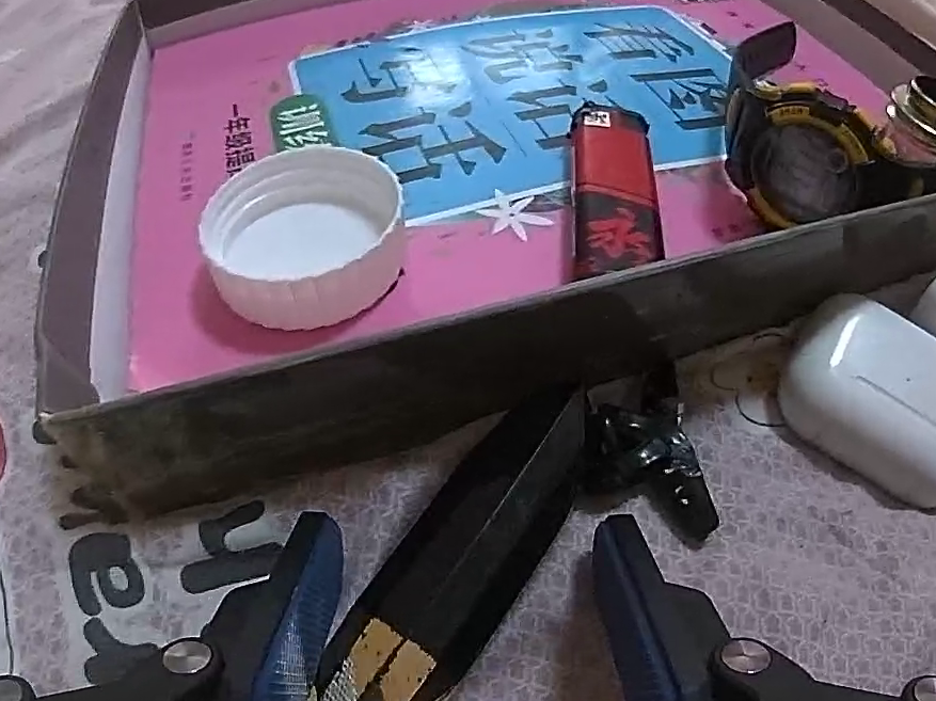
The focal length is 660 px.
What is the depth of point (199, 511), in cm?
12.4
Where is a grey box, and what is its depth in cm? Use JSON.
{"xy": [377, 375], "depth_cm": 11.6}
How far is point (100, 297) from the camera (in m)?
0.143
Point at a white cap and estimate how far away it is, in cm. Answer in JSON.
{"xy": [302, 241], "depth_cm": 15.2}
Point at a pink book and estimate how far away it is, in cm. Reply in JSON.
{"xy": [229, 97], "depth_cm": 21.5}
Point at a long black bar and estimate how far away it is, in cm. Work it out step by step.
Pixel: (473, 536)
Edge pixels: (401, 540), (506, 615)
Apparent size = √((506 - 401)² + (615 - 540)²) = 129 px
True size ≈ 2.3 cm
Depth = focal length · true size / apparent size = 660 · 2.3 / 129 = 11.8 cm
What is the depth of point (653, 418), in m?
0.137
